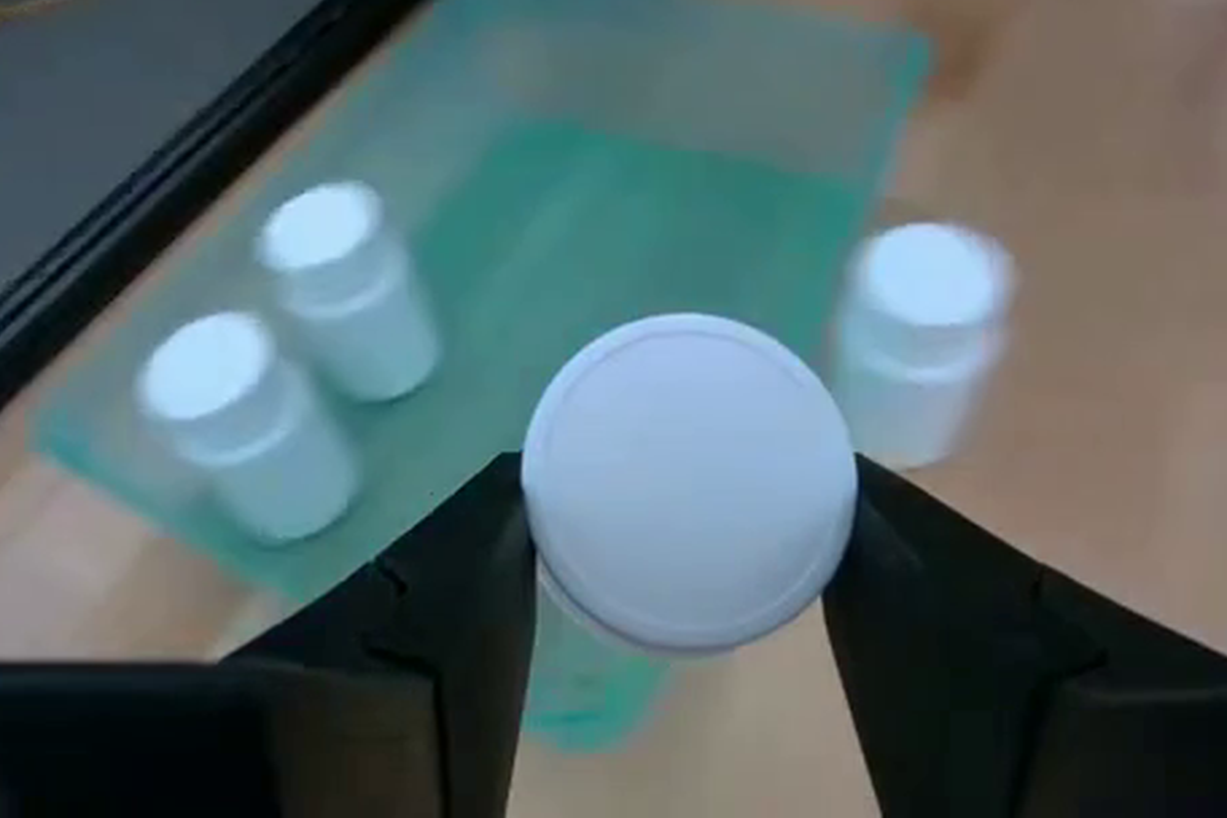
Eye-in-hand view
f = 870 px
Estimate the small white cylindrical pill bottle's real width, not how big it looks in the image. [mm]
35 mm
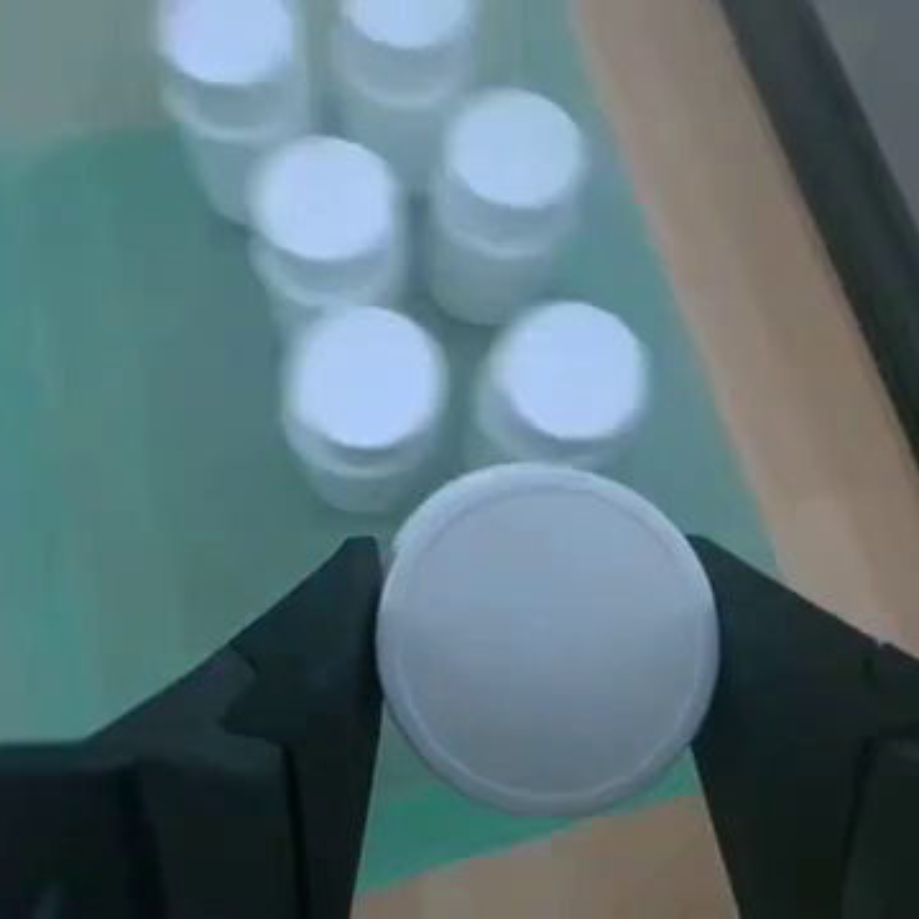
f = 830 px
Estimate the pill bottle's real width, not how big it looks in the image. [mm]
34 mm
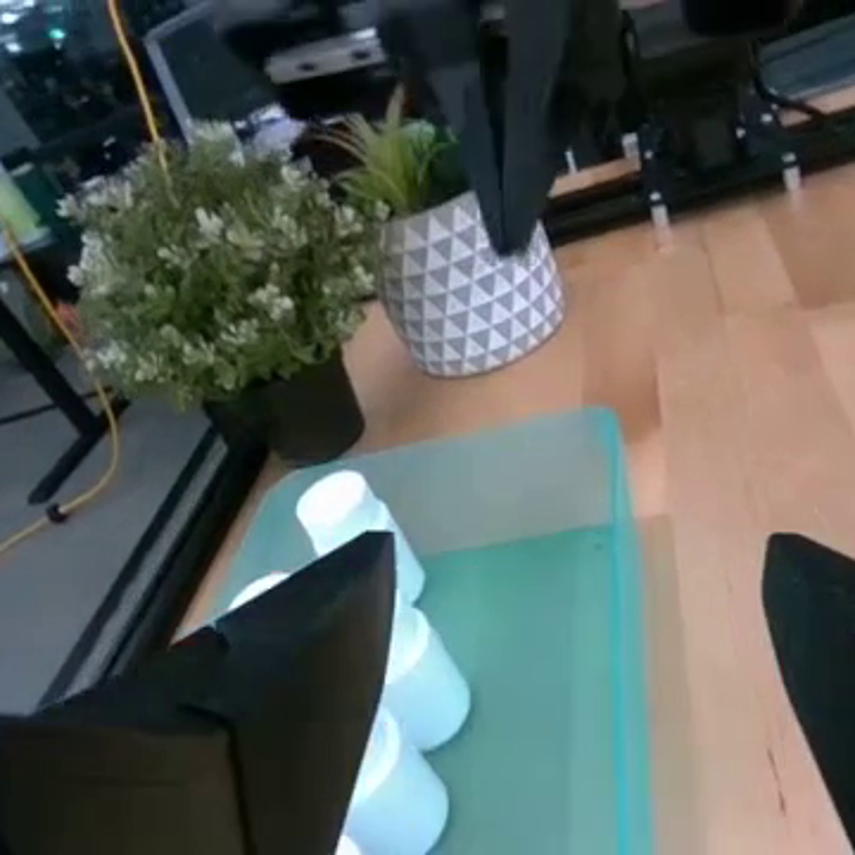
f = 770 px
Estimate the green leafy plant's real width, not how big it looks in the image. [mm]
173 mm
